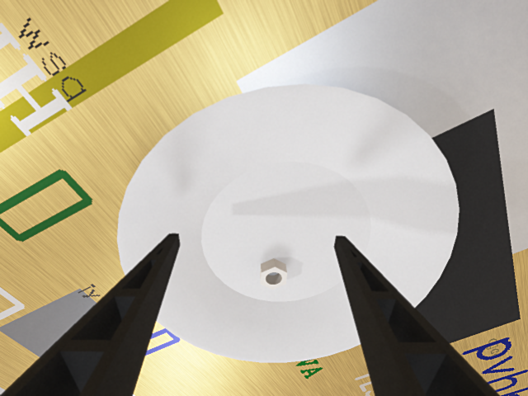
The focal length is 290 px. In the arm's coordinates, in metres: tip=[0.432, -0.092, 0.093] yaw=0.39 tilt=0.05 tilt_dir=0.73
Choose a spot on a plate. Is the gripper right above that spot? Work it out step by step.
Plate: pixel (289, 212)
Going straight down, the gripper lands at: (255, 213)
Gap right in the picture ~ 0.015 m
Gap up in the picture ~ 0.000 m
Picture right, in the arm's axes = (cos(yaw), sin(yaw)) = (cos(0.39), sin(0.39)) = (0.925, 0.380)
Picture up, in the arm's axes = (-sin(yaw), cos(yaw)) = (-0.380, 0.925)
Move = gap right * picture right + gap up * picture up = 0.015 * (0.925, 0.380) + 0.000 * (-0.380, 0.925) = (0.014, 0.006) m
Goal = tip + move = (0.432, -0.092) + (0.014, 0.006) = (0.446, -0.086) m
Length of the move = sqrt(0.014**2 + 0.006**2) = 0.015 m
Lined up (within 0.02 m)? 0.015 < 0.02, so yes
